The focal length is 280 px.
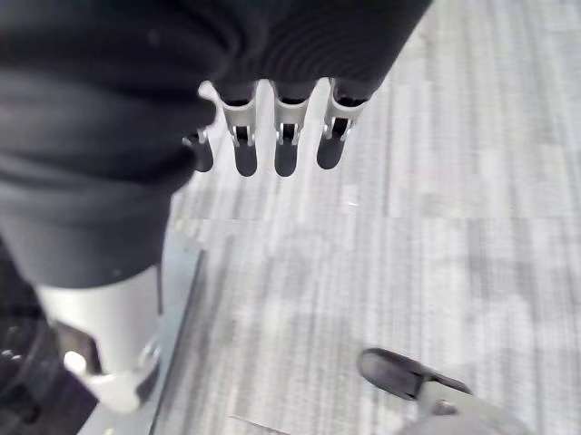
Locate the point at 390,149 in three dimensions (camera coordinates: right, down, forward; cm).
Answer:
(26.6, -20.9, 70.9)

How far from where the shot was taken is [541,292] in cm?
53.6

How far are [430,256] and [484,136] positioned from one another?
0.328 meters

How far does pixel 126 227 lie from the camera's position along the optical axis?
0.072 m

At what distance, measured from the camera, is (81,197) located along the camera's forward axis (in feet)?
0.202

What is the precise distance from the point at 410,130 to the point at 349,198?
23.9cm

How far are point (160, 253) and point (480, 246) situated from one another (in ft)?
2.192

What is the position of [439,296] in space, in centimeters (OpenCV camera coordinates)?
(31.2, 12.7, 57.1)

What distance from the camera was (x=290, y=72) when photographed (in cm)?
7.5

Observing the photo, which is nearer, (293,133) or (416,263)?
(293,133)

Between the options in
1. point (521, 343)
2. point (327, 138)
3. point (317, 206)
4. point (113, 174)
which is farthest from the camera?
point (317, 206)

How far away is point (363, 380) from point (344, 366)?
41mm

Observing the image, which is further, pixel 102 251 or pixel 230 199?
pixel 230 199

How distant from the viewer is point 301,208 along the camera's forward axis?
71.4cm

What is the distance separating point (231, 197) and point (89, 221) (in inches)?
28.88

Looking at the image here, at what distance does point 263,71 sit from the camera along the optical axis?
7.3cm

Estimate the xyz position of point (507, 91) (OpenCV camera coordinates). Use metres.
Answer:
(0.549, -0.352, 0.699)

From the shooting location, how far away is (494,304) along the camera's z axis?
54.7 centimetres

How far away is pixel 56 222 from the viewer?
0.064 metres

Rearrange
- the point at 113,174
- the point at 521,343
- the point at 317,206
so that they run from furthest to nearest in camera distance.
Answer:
the point at 317,206 → the point at 521,343 → the point at 113,174

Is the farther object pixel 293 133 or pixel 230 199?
pixel 230 199

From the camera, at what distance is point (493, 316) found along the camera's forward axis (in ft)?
1.770

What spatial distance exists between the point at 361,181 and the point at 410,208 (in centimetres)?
13.1
